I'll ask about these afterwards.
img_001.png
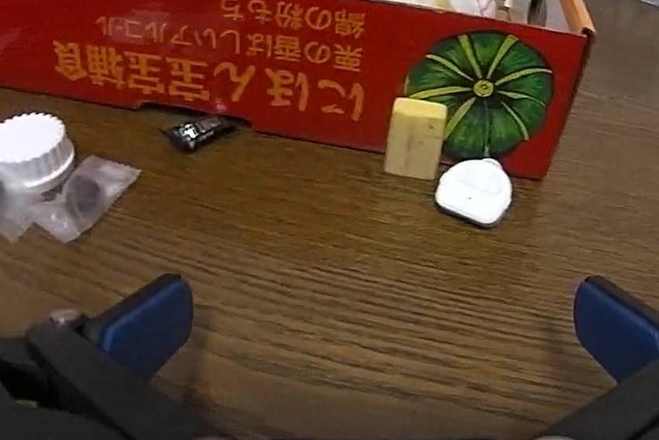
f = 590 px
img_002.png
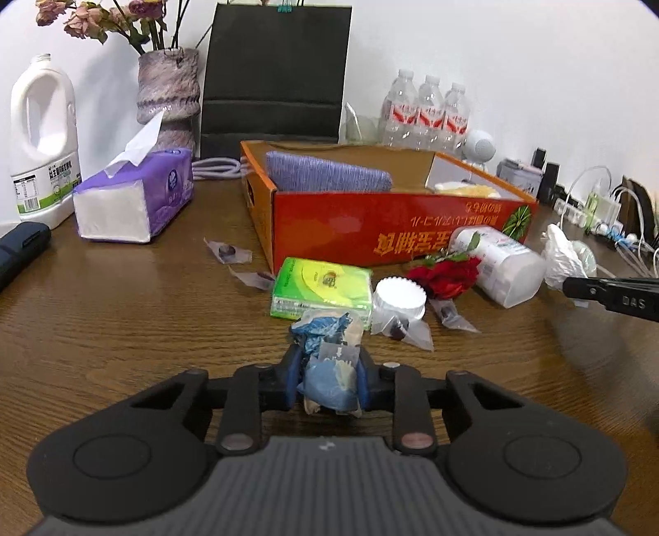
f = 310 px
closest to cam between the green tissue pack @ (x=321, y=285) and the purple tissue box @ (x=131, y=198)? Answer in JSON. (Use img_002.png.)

{"value": "green tissue pack"}

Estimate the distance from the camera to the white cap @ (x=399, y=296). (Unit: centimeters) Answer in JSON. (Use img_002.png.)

{"value_cm": 21.2}

